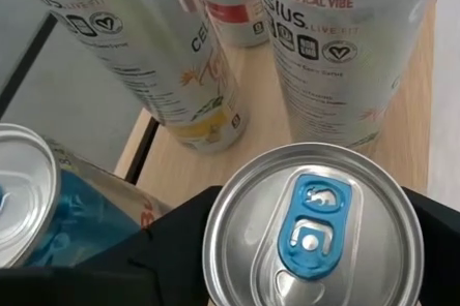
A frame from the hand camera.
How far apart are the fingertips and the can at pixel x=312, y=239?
3.2 cm
